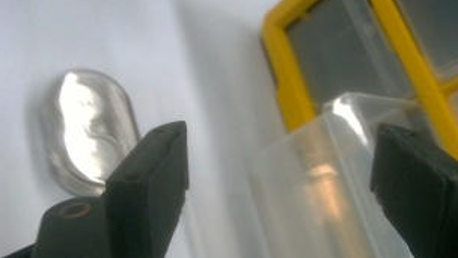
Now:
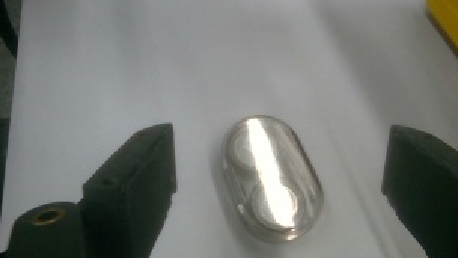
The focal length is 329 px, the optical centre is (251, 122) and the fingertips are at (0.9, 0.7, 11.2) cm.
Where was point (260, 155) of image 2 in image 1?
[87, 110]
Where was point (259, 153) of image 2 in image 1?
[87, 107]
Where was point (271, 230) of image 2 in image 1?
[85, 181]
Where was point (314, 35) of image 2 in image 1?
[165, 18]
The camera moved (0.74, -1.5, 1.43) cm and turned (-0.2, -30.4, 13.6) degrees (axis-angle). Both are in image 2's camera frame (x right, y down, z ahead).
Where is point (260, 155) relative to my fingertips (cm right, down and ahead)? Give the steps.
Match in image 1: (87, 110)
Lens distortion: small
With the camera's turn undone = (87, 110) rotated by (0.2, 30.4, -13.6) degrees = (273, 125)
Disparity in y = 125 − 155 = -30 px
Pixels from centre = 125 − 122 = 3 px
Depth = (focal length × move down − pixels from centre × move ahead) ÷ disparity = (329 × (-1.5) − 3 × 1.43) ÷ (-30) = (-493.5 − 4.29) ÷ (-30) = -497.79 ÷ (-30) = 16.6 cm
Right of the camera = (x − centre x) × depth ÷ focal length = (260 − 251) × 16.6 ÷ 329 = 0.5 cm
Down from the camera = (y − centre y) × depth ÷ focal length = (155 − 122) × 16.6 ÷ 329 = 1.7 cm
Offset = (right, down, depth) − fingertips = (0.5, 1.7, 16.6) − (0.9, 0.7, 11.2) = (-0.4, 1.0, 5.4) cm
Between the fingers? no
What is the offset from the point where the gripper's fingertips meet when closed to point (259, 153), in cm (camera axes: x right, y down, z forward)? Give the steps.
Match in image 1: (87, 107)
Lens distortion: small
With the camera's turn undone = (87, 107) rotated by (0.2, 30.4, -13.6) degrees = (273, 123)
Disparity in y = 123 − 153 = -30 px
Pixels from centre = 123 − 122 = 1 px
Depth = (focal length × move down − pixels from centre × move ahead) ÷ disparity = (329 × (-1.5) − 1 × 1.43) ÷ (-30) = (-493.5 − 1.43) ÷ (-30) = -494.93 ÷ (-30) = 16.5 cm
Right of the camera = (x − centre x) × depth ÷ focal length = (259 − 251) × 16.5 ÷ 329 = 0.4 cm
Down from the camera = (y − centre y) × depth ÷ focal length = (153 − 122) × 16.5 ÷ 329 = 1.6 cm
Offset = (right, down, depth) − fingertips = (0.4, 1.6, 16.5) − (0.9, 0.7, 11.2) = (-0.5, 0.9, 5.3) cm
Between the fingers? no
